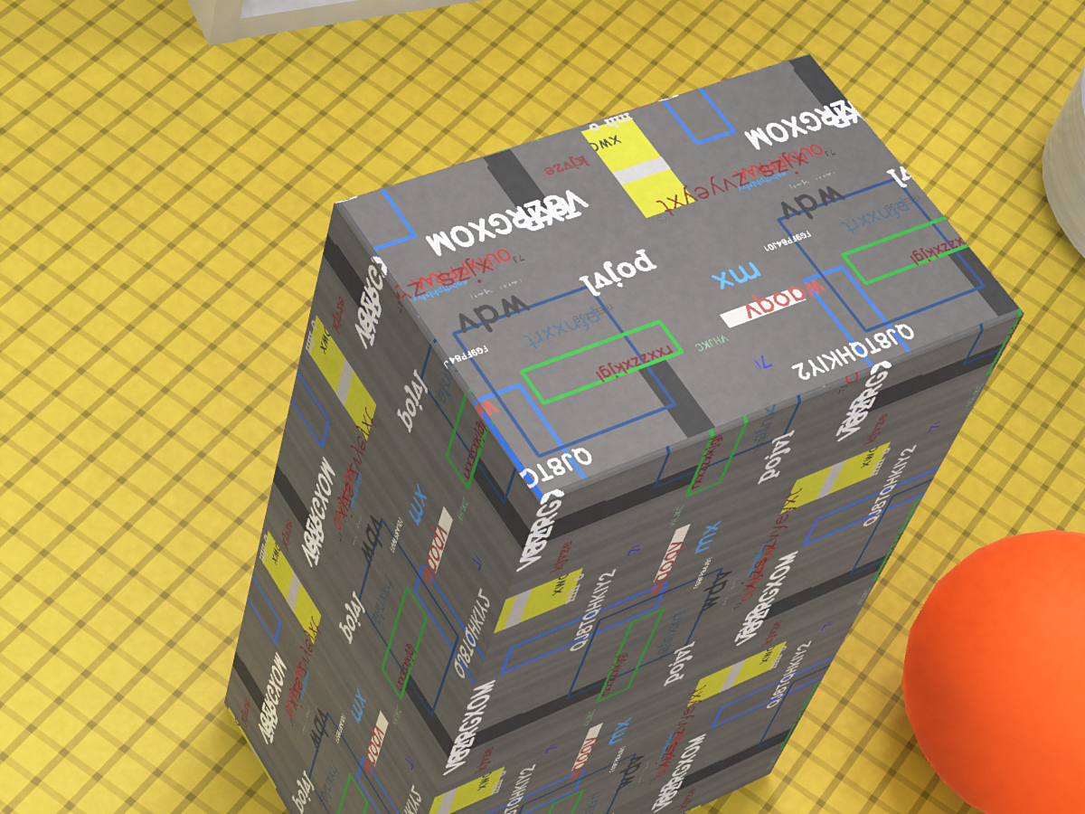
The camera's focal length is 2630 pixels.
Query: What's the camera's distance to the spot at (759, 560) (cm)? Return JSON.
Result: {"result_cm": 44.6}
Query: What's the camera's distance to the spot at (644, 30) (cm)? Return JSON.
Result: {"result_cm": 67.1}
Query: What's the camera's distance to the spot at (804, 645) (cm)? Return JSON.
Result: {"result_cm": 49.2}
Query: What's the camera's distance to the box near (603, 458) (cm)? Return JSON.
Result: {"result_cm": 38.8}
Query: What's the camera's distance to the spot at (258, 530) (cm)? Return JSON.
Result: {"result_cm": 55.3}
